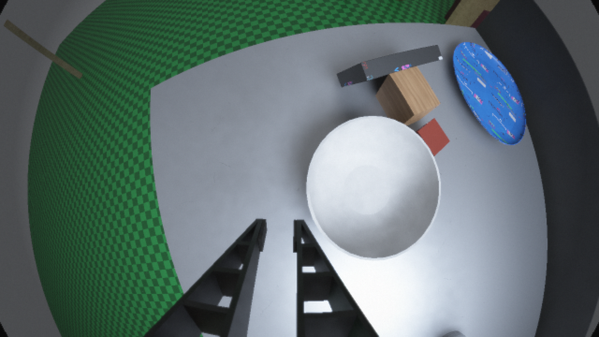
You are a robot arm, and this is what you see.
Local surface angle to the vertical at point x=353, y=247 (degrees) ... 23°
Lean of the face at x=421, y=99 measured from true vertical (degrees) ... 90°
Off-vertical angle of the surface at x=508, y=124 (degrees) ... 89°
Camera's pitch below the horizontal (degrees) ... 81°
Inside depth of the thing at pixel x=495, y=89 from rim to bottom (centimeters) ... 1.6 centimeters
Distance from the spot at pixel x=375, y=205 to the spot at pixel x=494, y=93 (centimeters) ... 38.0 centimeters
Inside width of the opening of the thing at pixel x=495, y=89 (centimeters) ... 23.8 centimeters
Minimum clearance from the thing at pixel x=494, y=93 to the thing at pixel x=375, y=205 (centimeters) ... 16.7 centimeters
